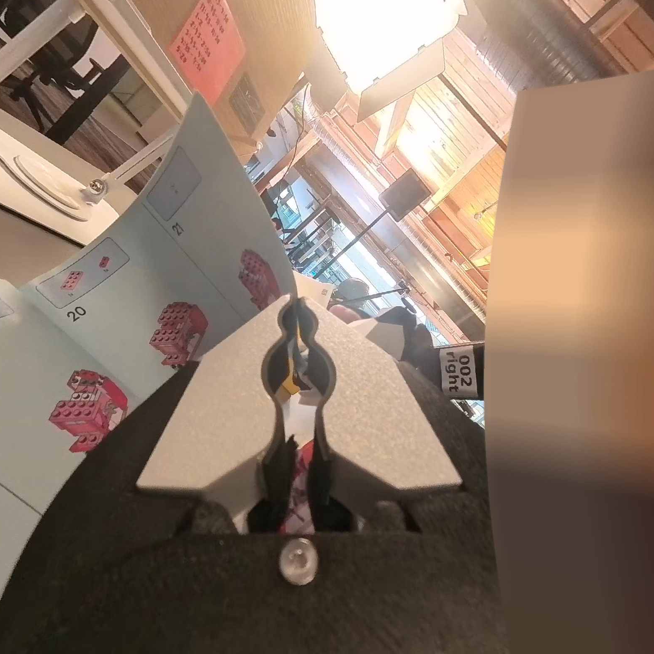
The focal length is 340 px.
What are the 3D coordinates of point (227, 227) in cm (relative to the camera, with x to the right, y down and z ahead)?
(-4.6, -4.6, 15.3)

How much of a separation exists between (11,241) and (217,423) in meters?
0.25

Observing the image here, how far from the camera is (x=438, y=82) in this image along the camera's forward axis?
13.382 feet

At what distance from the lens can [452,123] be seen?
4.41 metres

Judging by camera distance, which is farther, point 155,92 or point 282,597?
point 155,92

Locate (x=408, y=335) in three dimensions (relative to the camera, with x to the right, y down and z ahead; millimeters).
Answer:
(59, 6, 250)

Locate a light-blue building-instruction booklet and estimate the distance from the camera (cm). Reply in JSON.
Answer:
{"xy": [96, 366], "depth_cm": 19.2}

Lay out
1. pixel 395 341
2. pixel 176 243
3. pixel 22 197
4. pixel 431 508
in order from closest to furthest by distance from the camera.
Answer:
pixel 431 508 → pixel 176 243 → pixel 395 341 → pixel 22 197

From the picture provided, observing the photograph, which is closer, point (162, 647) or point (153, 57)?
point (162, 647)

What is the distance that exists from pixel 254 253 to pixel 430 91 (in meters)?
5.20

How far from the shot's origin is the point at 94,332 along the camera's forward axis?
192 millimetres

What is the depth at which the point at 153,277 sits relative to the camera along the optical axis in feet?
0.59

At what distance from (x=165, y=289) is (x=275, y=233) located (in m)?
0.08

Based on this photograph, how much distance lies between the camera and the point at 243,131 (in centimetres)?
43.6

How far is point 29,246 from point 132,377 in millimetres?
135

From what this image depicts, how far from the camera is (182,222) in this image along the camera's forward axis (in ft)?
0.53

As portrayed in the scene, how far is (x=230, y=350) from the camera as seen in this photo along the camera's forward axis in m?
0.10

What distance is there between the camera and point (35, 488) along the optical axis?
0.12 meters
